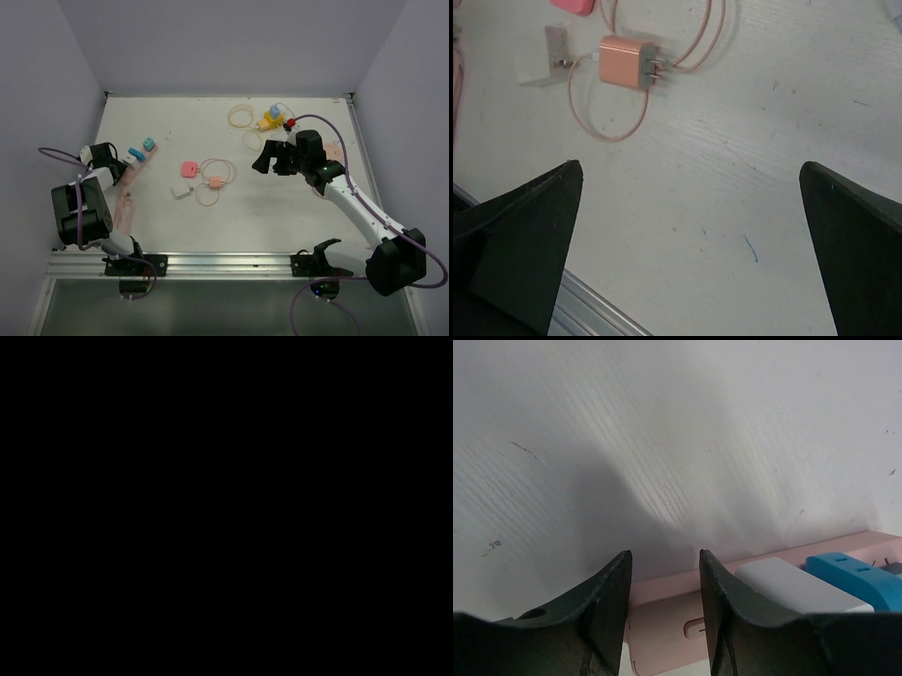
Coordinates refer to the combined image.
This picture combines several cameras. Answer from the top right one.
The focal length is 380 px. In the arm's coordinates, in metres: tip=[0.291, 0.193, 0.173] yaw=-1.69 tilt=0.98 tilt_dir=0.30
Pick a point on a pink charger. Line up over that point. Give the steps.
Pink charger: pixel (623, 61)
Going straight down, the gripper lands at: (803, 146)
Error right in the picture ≈ -0.141 m
Error up in the picture ≈ 0.069 m
Picture right, in the arm's axes = (cos(yaw), sin(yaw)) = (cos(-1.69), sin(-1.69)) = (-0.119, -0.993)
Picture up, in the arm's axes = (-sin(yaw), cos(yaw)) = (0.993, -0.119)
Move = error right * picture right + error up * picture up = -0.141 * (-0.119, -0.993) + 0.069 * (0.993, -0.119) = (0.085, 0.132) m
New position = tip + move = (0.291, 0.193) + (0.085, 0.132) = (0.376, 0.325) m
Distance to move = sqrt(0.085^2 + 0.132^2) = 0.157 m
Already lined up (within 0.02 m)? 0.157 >= 0.02, so no
